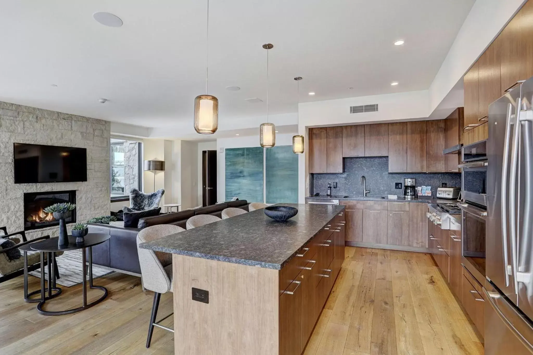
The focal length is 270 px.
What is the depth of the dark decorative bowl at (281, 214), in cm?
266.8
